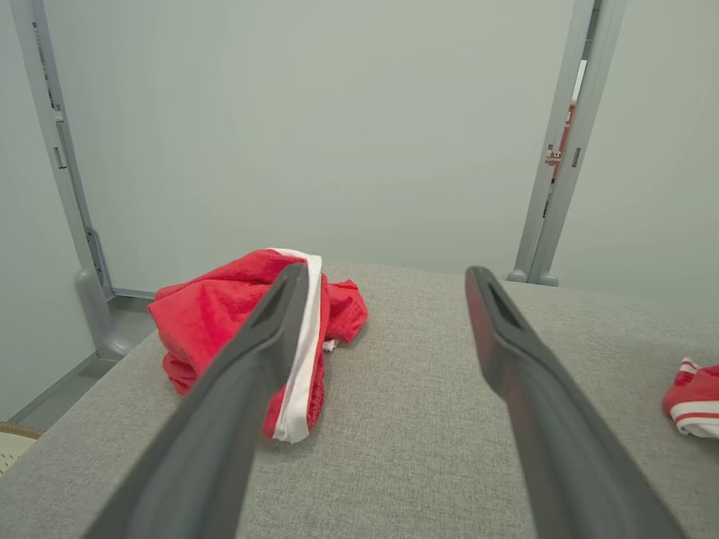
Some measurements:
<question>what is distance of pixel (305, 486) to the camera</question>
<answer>23.6 centimetres</answer>
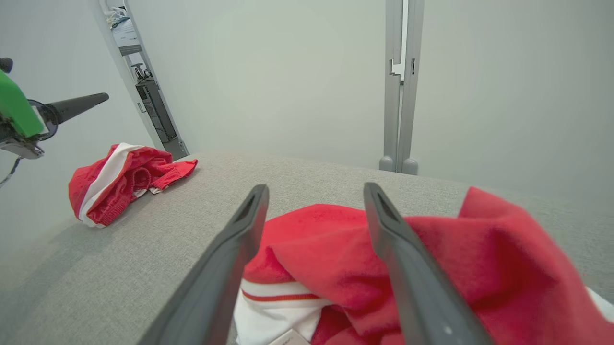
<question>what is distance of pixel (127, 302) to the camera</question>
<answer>23.4 centimetres</answer>
